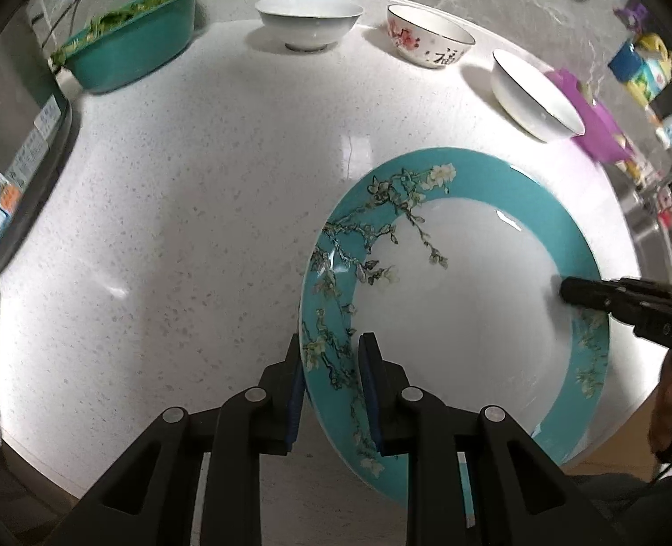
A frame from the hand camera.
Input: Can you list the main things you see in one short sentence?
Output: I see a plate, three bowls, a green basin with leafy greens, a purple container and black grippers on or around a white counter.
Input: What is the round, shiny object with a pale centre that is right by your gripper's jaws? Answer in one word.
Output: Plate
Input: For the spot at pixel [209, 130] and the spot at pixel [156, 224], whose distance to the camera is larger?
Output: the spot at pixel [209, 130]
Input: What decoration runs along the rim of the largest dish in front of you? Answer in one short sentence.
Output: It has branches with pale blossoms on a teal band.
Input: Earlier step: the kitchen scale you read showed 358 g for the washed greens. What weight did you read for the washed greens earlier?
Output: 358 g
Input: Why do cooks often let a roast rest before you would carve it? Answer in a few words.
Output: So it keeps its juices
